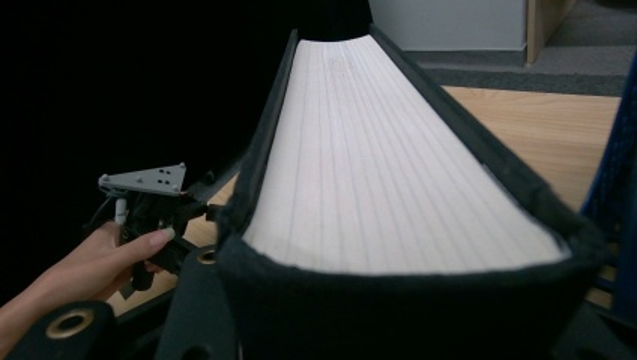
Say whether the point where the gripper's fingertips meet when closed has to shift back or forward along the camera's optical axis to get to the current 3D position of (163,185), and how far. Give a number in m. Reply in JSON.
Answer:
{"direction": "forward", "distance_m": 0.221}

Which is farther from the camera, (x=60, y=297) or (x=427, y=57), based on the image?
(x=427, y=57)

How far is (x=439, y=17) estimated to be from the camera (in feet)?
4.815

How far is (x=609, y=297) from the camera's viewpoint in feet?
0.790

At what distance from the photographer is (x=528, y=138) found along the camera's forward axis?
14.86 inches

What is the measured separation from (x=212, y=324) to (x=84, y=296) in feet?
1.104

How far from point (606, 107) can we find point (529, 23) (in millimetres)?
1170

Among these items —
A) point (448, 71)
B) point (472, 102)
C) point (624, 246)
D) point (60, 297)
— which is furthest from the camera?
point (448, 71)

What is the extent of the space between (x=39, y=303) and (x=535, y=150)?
1.714 feet

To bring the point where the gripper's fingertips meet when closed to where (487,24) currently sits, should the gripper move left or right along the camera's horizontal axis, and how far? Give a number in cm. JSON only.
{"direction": "right", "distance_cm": 70.8}

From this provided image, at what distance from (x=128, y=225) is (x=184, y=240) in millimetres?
58

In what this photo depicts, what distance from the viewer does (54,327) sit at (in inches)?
2.39

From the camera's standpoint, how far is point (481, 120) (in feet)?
1.403

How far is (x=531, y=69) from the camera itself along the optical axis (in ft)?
4.444

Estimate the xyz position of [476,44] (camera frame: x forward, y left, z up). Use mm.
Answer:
(1456, -717, 610)

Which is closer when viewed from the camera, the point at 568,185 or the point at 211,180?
the point at 568,185

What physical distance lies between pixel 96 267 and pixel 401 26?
1678 mm

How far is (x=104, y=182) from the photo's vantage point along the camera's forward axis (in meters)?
0.313

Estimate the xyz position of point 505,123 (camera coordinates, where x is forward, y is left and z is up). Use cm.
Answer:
(40.7, -23.6, 7.0)

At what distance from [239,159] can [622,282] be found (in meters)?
1.623

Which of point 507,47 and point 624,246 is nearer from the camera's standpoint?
point 624,246

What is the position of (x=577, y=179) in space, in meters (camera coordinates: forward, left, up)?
(0.320, -0.257, 0.001)

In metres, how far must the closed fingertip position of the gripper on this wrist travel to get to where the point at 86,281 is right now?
0.319

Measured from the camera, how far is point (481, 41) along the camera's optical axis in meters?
1.433

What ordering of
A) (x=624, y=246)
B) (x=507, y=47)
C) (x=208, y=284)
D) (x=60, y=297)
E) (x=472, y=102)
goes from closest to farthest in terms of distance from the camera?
(x=208, y=284) < (x=624, y=246) < (x=60, y=297) < (x=472, y=102) < (x=507, y=47)

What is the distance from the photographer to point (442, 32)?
59.45 inches

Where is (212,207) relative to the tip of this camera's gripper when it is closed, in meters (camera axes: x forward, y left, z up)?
(0.325, 0.149, -0.031)
